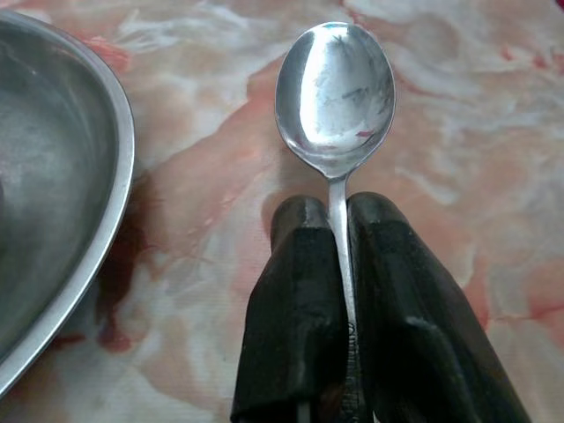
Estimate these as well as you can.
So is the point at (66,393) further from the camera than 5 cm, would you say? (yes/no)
Yes.
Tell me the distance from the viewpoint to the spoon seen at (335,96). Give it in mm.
121 mm.
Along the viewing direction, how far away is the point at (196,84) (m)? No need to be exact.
0.18 m.
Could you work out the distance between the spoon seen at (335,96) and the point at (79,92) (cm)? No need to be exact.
10 cm.
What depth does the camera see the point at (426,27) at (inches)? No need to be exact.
10 in.
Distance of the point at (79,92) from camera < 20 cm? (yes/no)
Yes.
